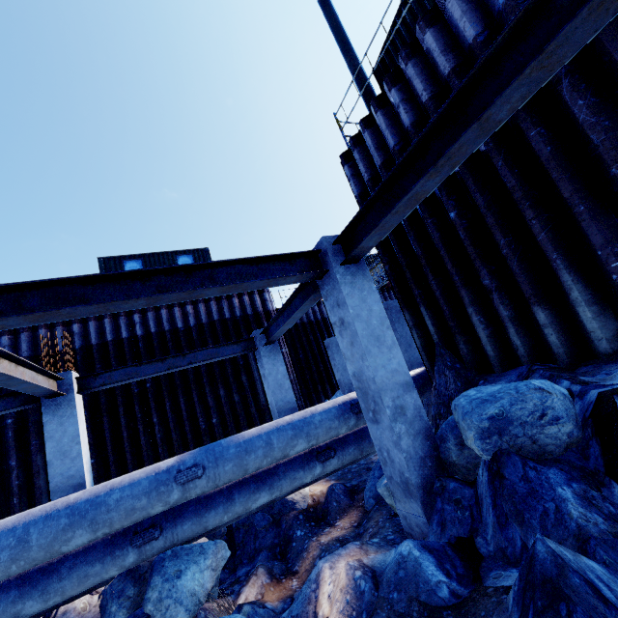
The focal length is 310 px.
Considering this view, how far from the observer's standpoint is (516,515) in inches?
107

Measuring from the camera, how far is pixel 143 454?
35.7ft

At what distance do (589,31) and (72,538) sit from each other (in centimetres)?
719

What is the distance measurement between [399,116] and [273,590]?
8858 millimetres

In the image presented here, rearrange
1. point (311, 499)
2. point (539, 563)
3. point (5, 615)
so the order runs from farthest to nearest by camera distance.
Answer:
1. point (311, 499)
2. point (5, 615)
3. point (539, 563)

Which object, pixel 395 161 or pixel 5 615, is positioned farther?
pixel 395 161

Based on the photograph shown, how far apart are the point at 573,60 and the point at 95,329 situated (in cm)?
1436

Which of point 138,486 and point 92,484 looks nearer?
point 138,486

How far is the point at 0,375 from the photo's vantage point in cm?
451

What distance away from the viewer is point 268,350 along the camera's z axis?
903 cm

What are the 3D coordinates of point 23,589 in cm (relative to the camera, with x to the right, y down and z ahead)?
(-380, 373, 411)

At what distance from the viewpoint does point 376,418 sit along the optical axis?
435 cm

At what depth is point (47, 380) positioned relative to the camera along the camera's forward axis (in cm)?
648

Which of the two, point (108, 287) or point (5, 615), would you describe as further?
point (5, 615)

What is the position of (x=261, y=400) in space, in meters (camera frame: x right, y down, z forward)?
(-2.01, 3.84, 13.00)

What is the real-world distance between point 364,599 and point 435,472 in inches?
68.2

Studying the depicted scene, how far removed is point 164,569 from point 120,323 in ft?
31.4

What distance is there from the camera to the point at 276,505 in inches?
268

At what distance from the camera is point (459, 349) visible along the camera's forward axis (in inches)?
232

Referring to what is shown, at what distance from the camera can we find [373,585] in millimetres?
2918

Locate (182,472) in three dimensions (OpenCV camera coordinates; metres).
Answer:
(-1.94, 2.50, 4.72)

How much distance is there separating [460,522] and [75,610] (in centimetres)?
625

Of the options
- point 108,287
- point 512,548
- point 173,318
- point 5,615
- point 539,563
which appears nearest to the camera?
point 539,563
